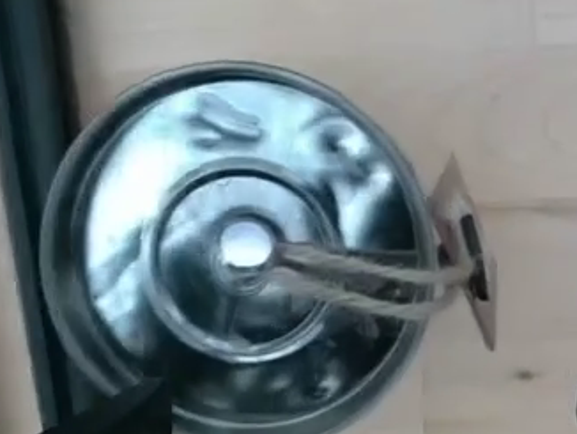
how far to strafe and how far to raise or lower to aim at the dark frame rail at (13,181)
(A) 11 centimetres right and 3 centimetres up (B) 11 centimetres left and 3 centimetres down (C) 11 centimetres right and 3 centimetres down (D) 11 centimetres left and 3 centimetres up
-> (D) 11 centimetres left and 3 centimetres up
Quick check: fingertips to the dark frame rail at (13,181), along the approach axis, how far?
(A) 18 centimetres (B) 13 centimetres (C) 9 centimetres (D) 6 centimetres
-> (C) 9 centimetres
